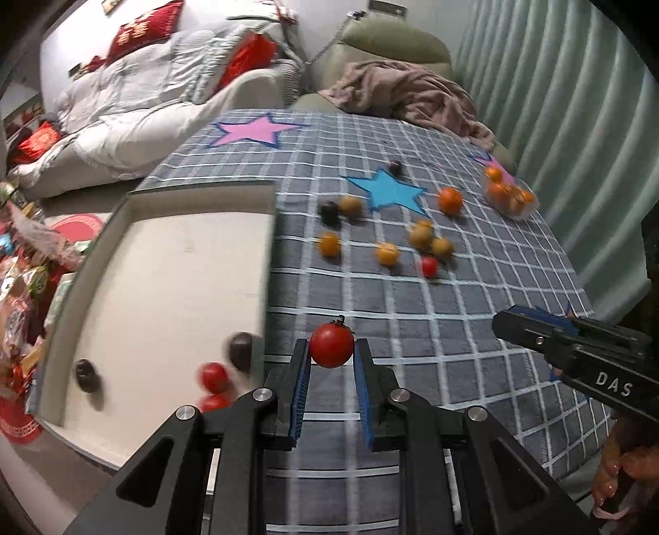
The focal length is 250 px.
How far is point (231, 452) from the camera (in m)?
0.051
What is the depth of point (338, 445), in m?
0.147
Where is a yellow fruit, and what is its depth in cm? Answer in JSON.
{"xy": [387, 253], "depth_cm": 23.9}
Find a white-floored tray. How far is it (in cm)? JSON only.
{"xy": [175, 272], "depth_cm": 21.3}
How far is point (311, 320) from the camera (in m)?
0.205
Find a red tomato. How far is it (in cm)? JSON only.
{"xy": [333, 340], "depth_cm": 11.1}
